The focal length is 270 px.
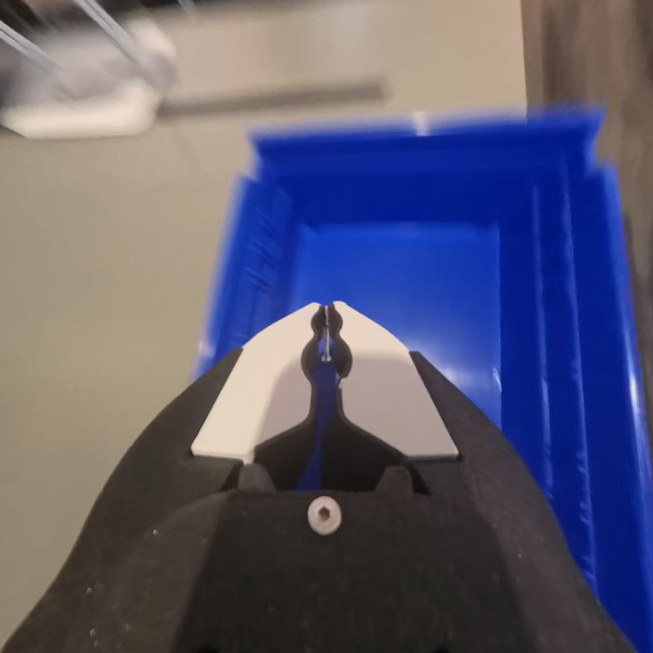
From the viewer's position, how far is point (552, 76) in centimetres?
106.4

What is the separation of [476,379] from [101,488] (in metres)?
0.353

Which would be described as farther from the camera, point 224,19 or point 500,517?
point 224,19

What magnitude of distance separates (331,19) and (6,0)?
1.563 meters

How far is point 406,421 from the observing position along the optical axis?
0.233ft

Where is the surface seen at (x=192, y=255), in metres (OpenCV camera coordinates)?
(-0.144, -0.076, 0.295)

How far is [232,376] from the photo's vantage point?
84 millimetres

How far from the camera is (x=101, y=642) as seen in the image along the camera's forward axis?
0.119 feet

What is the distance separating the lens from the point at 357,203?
237mm

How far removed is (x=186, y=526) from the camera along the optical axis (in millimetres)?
47

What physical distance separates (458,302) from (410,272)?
1.92 inches

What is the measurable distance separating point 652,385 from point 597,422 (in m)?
1.077

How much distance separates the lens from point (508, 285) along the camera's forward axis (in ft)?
0.719

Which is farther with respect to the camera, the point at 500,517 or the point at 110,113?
the point at 110,113

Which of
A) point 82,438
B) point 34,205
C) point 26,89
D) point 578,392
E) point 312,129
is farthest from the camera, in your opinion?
point 26,89

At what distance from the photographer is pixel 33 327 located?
0.310 m

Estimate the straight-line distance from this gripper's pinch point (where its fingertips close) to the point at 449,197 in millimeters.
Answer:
154

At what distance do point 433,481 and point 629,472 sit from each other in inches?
4.87

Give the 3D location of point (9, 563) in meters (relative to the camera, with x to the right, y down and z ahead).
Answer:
(-0.300, 0.224, 0.259)

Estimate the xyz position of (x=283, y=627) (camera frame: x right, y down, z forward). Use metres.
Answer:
(-0.006, 0.041, 0.038)

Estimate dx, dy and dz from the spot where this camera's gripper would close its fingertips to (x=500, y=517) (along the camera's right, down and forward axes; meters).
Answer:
(0.034, 0.046, -0.091)

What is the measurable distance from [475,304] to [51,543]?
1.456ft

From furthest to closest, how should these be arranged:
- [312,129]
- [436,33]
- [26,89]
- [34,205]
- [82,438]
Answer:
[26,89]
[34,205]
[436,33]
[82,438]
[312,129]

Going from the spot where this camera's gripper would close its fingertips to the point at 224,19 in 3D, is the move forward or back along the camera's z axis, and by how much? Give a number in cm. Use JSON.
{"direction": "forward", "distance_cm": 22.2}

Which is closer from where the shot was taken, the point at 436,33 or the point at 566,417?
the point at 566,417

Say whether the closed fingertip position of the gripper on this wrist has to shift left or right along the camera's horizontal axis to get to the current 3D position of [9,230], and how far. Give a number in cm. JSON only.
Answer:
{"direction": "left", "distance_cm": 40.4}

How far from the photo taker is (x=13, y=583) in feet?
0.834
